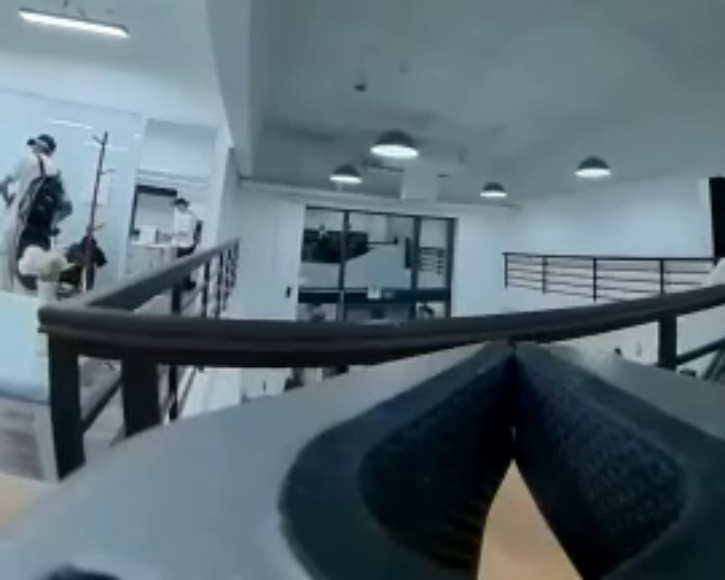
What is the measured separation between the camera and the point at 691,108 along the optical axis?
3.863 meters

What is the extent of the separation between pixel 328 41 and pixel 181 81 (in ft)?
6.469

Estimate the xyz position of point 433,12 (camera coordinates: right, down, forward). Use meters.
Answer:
(0.541, -2.631, 3.275)

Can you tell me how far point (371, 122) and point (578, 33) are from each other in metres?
3.741

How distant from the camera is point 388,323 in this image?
0.880m

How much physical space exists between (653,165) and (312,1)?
5.025 meters

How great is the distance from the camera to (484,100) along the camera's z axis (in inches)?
196.17

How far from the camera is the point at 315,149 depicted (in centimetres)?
694.7

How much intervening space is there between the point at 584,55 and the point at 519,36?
860 mm

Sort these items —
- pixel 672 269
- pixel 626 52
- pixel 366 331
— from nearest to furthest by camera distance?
pixel 366 331, pixel 626 52, pixel 672 269

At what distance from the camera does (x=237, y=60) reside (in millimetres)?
2273

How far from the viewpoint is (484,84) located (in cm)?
455.5

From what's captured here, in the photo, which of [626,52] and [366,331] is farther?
[626,52]

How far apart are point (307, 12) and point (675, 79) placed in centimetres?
457.8

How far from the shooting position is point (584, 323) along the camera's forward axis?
39.29 inches

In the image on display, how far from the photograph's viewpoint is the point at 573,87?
4259 millimetres

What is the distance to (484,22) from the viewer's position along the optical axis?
3.290 metres

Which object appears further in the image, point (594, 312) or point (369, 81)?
point (369, 81)

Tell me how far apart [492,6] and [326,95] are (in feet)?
9.863

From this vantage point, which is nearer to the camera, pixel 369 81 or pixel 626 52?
pixel 626 52

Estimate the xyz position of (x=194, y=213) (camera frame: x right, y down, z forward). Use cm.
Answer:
(-235.0, -94.3, 582.6)

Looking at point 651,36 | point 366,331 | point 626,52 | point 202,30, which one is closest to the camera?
point 366,331

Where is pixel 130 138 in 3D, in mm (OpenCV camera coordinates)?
(-2851, -1566, 4676)
